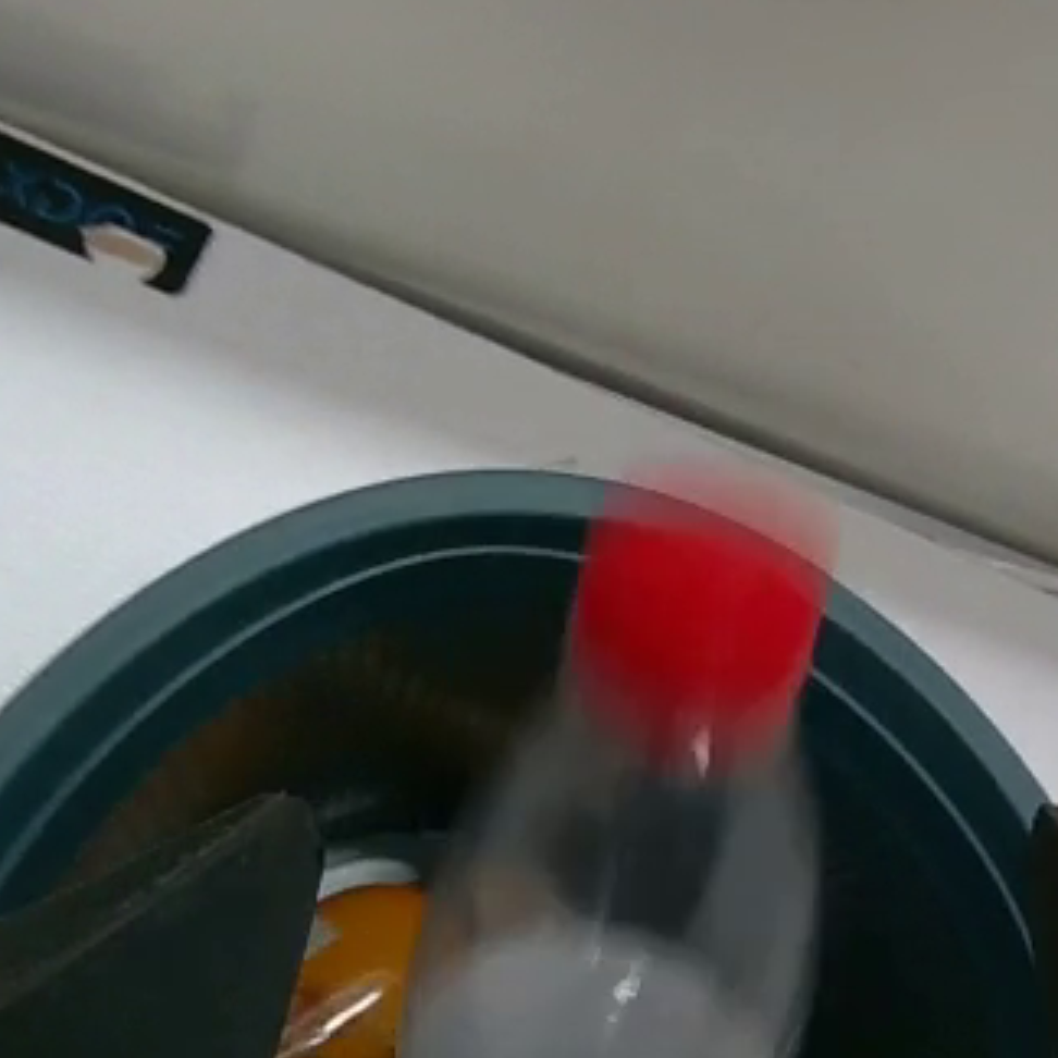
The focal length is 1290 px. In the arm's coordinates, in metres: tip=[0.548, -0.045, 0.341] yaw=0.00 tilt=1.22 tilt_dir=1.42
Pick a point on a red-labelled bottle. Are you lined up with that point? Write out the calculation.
Red-labelled bottle: pixel (615, 964)
Where the gripper would land if lowered straight down: (547, 895)
Offset right in the image ≈ 0.010 m
Offset up in the image ≈ -0.011 m
Image right, in the arm's axes = (cos(yaw), sin(yaw)) = (cos(0.00), sin(0.00)) = (1.000, 0.000)
Image up, in the arm's axes = (-sin(yaw), cos(yaw)) = (0.000, 1.000)
Move = offset right × image right + offset up × image up = 0.010 × (1.000, 0.000) + (-0.011) × (0.000, 1.000) = (0.010, -0.011) m
New position = tip + move = (0.548, -0.045) + (0.010, -0.011) = (0.558, -0.056) m
Distance to move = √(0.010² + (-0.011)²) = 0.015 m
Lined up (within 0.02 m)? 0.015 < 0.02, so yes
